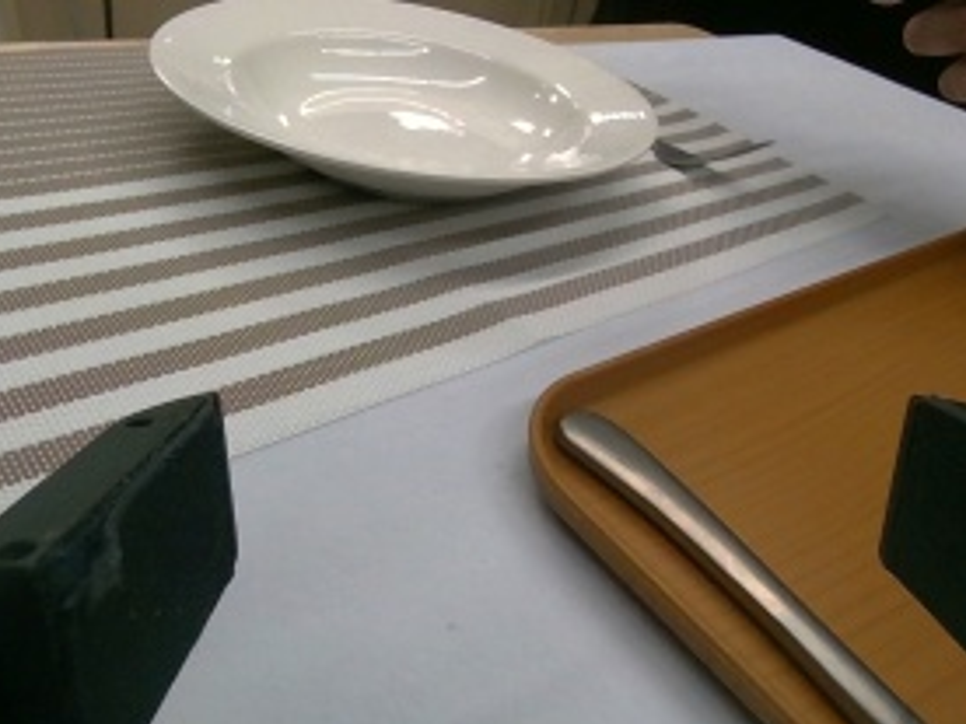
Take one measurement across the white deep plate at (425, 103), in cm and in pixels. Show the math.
Physical size ≈ 19.9 cm
Opposite edges: (156, 38), (631, 156)
Apparent size = √((631 − 156)² + (156 − 38)²) = 489 px
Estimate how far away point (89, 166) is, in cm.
28.8
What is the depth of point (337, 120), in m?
0.340
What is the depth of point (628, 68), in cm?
51.8
